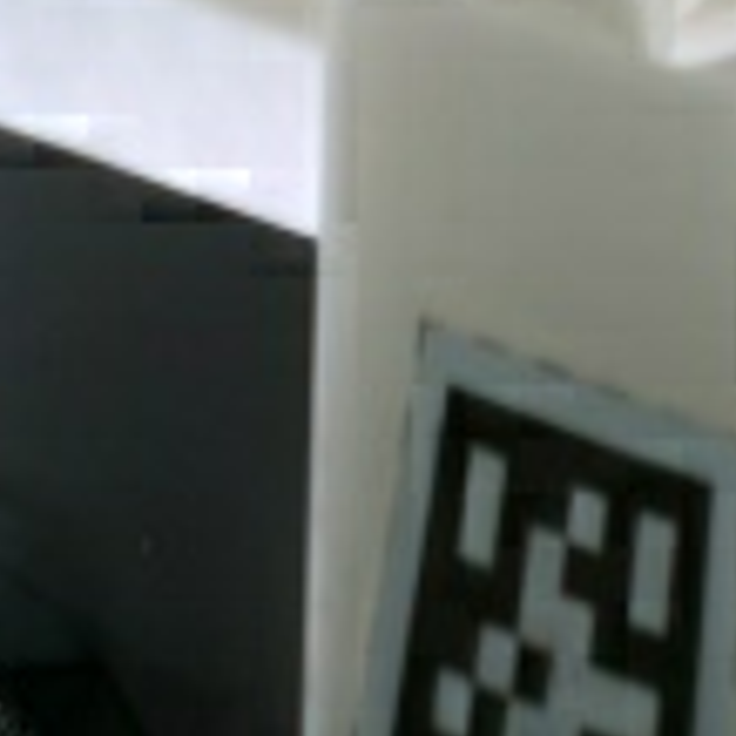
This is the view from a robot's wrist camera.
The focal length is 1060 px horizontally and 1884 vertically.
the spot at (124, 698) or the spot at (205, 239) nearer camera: the spot at (205, 239)
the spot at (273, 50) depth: 13.7 centimetres
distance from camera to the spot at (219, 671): 27.2 centimetres
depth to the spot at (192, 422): 22.6 centimetres
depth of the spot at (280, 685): 27.2 centimetres
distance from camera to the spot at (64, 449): 23.5 centimetres
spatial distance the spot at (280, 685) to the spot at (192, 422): 6.2 centimetres
